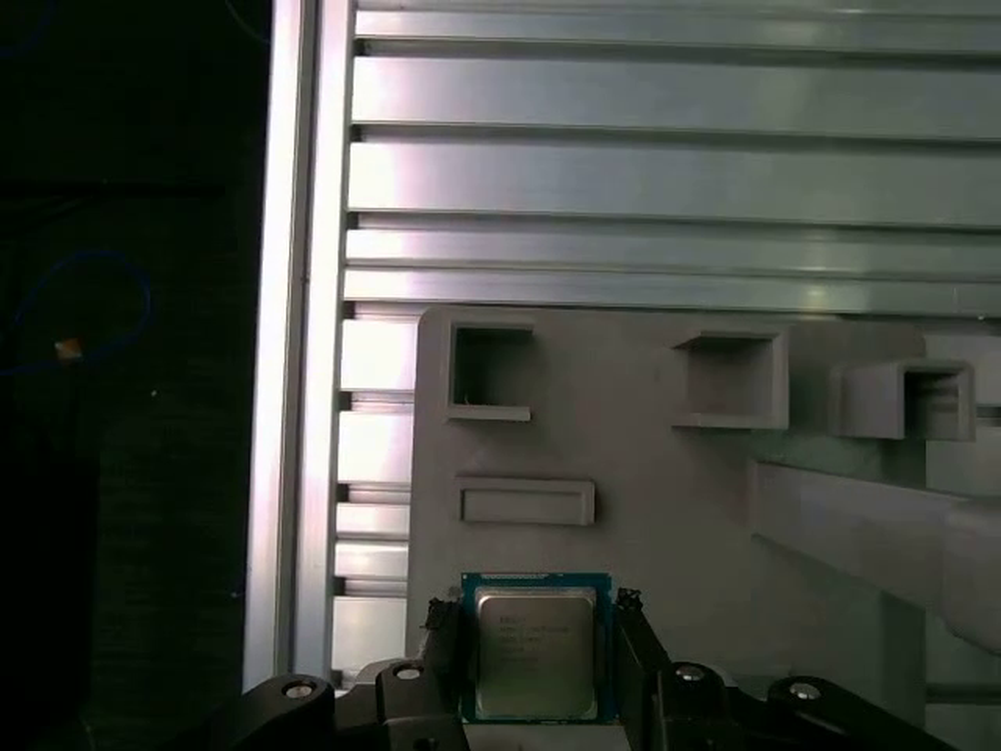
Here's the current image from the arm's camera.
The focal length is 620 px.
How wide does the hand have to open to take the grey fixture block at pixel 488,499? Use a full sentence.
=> The real width of the grey fixture block at pixel 488,499 is roughly 1.8cm.
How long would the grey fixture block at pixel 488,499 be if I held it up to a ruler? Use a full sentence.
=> Judging from the image, the grey fixture block at pixel 488,499 is about 5.4cm long.
